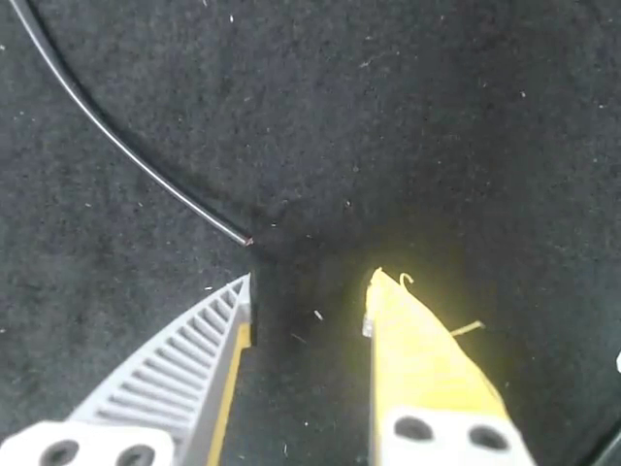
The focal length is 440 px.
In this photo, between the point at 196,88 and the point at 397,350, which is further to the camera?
the point at 196,88

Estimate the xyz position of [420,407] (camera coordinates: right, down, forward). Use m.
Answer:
(0.022, 0.032, 0.079)

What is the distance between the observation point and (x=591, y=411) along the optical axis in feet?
0.50

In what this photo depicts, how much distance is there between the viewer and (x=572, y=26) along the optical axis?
14.9cm

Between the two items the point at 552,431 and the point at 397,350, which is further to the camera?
the point at 552,431

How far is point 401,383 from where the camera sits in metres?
0.09

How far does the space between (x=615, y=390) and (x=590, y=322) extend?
27 mm

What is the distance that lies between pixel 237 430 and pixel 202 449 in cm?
6.6

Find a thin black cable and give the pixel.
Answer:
(130,155)

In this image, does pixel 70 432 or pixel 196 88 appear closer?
pixel 70 432

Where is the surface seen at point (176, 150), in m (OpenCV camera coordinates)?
(-0.038, -0.023, 0.137)

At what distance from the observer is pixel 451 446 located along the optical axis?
7.0 cm

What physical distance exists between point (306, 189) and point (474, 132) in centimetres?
6.0

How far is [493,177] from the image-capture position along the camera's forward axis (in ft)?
0.48

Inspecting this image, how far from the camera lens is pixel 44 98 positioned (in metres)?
0.13

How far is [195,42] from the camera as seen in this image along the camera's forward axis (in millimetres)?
137

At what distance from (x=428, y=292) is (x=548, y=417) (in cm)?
6.2

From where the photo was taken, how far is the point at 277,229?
0.14 metres
